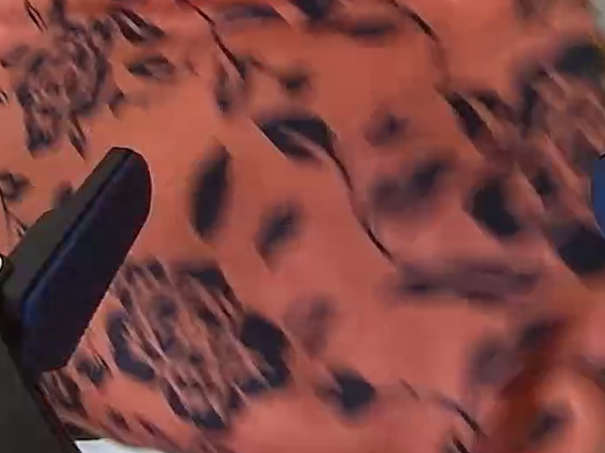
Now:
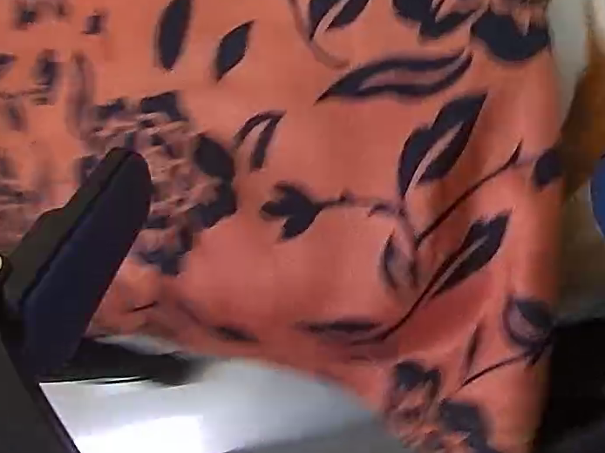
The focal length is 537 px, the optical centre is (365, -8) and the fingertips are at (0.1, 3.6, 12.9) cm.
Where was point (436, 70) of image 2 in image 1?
[508, 277]
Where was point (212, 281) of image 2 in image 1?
[259, 444]
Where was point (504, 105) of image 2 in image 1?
[578, 322]
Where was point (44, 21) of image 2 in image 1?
[60, 148]
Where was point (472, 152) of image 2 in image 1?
[541, 362]
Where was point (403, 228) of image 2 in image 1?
[466, 424]
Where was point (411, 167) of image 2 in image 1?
[479, 374]
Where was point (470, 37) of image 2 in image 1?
[546, 246]
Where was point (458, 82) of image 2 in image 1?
[532, 292]
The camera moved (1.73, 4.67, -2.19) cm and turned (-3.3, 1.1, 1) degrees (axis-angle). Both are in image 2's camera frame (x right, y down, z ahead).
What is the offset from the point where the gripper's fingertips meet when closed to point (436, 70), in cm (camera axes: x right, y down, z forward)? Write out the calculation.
Same point in image 1: (508, 277)
Lens distortion: too large to triangulate
Estimated depth: about 15.3 cm
Right of the camera = (x - centre x) * depth / focal length = (436 - 365) * 15.3 / 537 = 2.0 cm
Down from the camera = (y - centre y) * depth / focal length = (70 - (-8)) * 15.3 / 537 = 2.2 cm
Offset = (right, down, depth) - fingertips = (2.0, 2.2, 15.3) - (0.1, 3.6, 12.9) = (1.9, -1.4, 2.4) cm
Between the fingers? no
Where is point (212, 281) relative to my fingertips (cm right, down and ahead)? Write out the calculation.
Same point in image 1: (259, 444)
Lens distortion: too large to triangulate
Estimated depth: about 16.1 cm
Right of the camera: about -5.3 cm
Down from the camera: about 10.0 cm
Offset = (right, down, depth) - fingertips = (-5.3, 10.0, 16.1) - (0.1, 3.6, 12.9) = (-5.4, 6.4, 3.2) cm
Between the fingers? no
